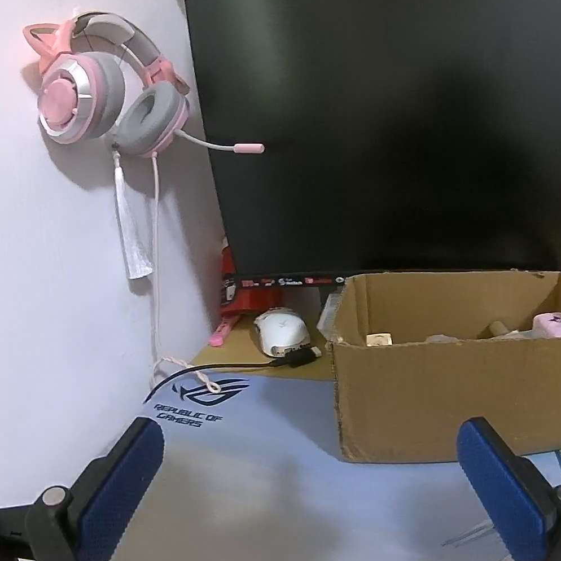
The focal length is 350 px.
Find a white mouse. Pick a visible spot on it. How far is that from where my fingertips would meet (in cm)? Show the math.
Where the fingertips would meet: pixel (310, 411), depth ≈ 13.1 cm
White mouse: pixel (281, 333), depth ≈ 42.8 cm
Forward = object depth - fingertip depth = 42.8 - 13.1 = 29.7 cm
Right of the fingertips ≈ -3.6 cm
Down from the fingertips ≈ -1.9 cm
Straight-line distance = √(forward² + right² + down²) = √(29.7² + (-3.6)² + (-1.9)²) = 30.0 cm
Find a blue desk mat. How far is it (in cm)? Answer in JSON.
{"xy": [259, 457], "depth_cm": 27.2}
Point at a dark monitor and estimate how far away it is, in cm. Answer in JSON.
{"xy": [445, 135], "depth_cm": 26.9}
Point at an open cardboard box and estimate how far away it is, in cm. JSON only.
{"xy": [480, 395], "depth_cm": 20.0}
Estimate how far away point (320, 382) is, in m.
0.36
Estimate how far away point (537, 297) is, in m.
0.31
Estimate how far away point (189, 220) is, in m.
0.49
